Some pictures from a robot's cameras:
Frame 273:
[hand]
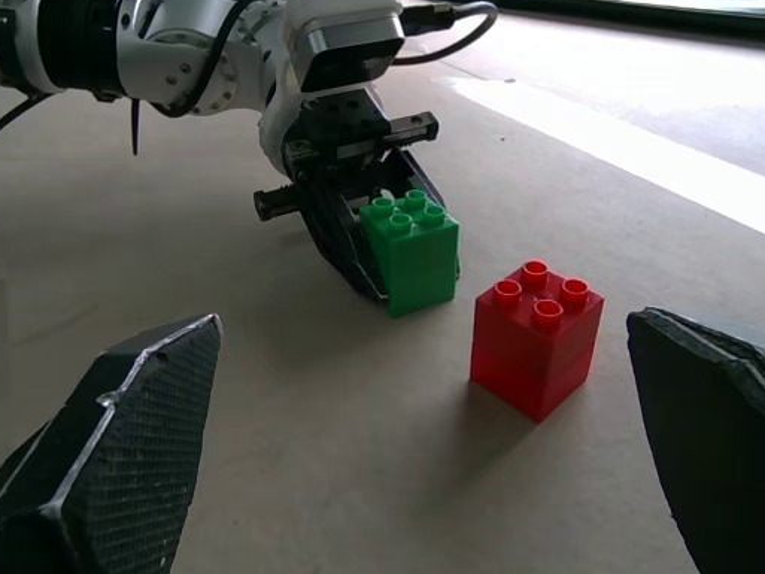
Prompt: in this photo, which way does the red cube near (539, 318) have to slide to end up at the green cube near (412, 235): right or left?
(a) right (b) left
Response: b

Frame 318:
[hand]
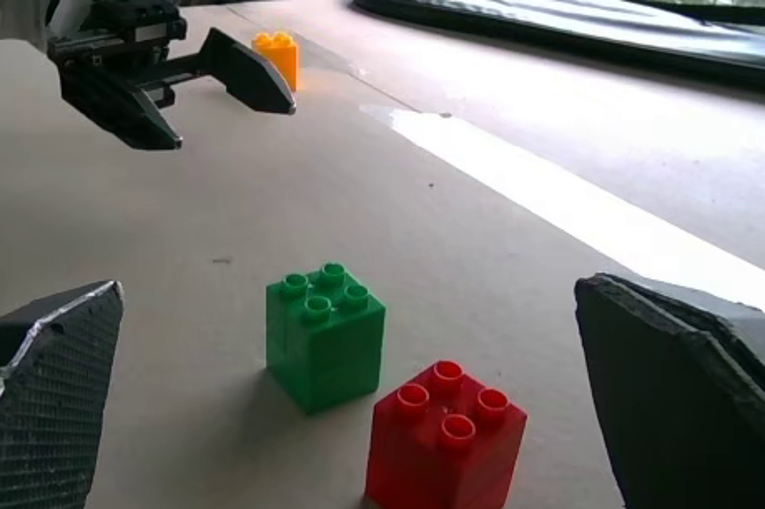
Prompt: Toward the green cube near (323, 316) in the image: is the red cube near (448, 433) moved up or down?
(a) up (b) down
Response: a

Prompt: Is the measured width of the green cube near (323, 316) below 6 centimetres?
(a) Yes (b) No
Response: a

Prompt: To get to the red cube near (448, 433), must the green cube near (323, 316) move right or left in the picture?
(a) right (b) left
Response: a

